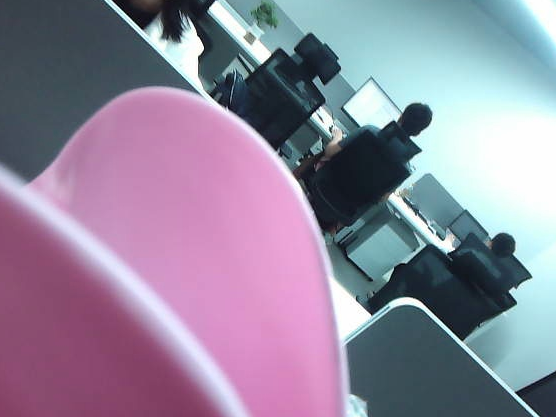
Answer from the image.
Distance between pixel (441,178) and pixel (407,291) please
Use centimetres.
Approximately 248.5cm.
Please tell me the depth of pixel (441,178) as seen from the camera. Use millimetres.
Approximately 4418mm.
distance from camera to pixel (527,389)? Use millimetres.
Approximately 2687mm.
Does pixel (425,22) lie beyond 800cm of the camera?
No.
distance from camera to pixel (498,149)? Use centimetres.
Approximately 430.8cm.
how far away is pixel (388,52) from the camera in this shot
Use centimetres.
Approximately 405.9cm.
